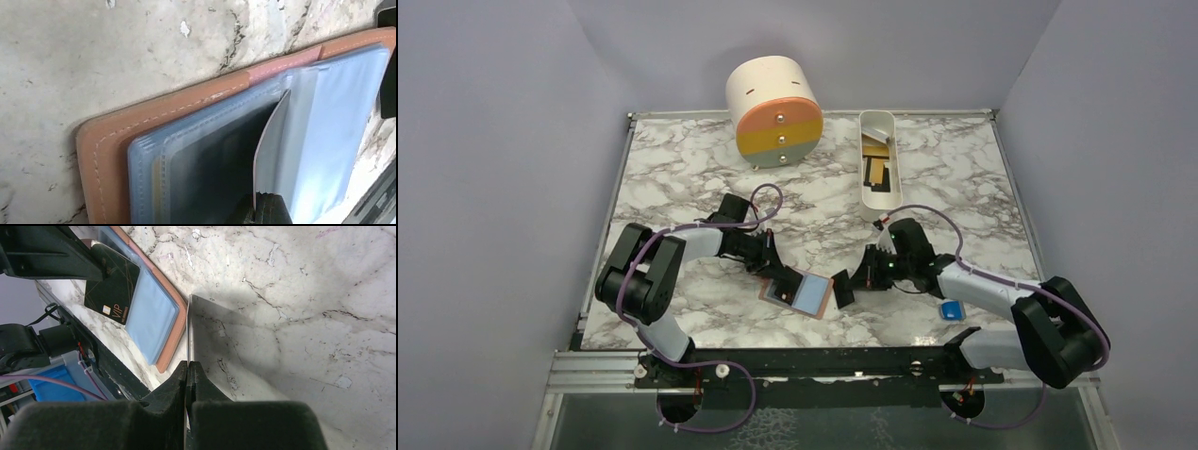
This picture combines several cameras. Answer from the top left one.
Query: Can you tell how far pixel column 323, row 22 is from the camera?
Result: about 16.6 centimeters
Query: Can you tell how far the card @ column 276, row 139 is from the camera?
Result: about 16.3 centimeters
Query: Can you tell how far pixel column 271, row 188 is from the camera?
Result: about 17.3 centimeters
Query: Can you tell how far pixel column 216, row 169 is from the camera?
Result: about 14.4 centimeters
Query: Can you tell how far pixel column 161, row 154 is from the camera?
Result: about 12.2 centimeters
